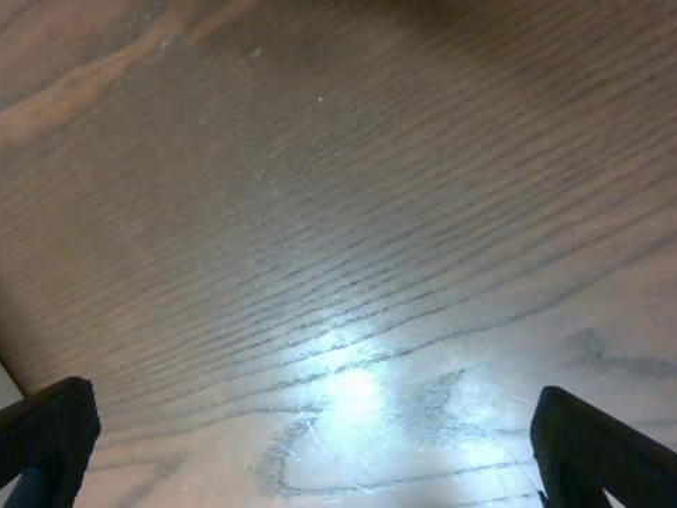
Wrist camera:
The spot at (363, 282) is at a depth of 20.8 centimeters.
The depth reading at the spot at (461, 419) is 22.3 centimeters.
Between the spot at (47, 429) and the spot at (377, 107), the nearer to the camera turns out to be the spot at (47, 429).
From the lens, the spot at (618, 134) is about 17.8 centimeters away.
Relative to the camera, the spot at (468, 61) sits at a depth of 17.6 centimeters.
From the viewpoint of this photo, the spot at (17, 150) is 21.0 centimeters away.
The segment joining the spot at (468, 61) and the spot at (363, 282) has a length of 10.0 centimeters.
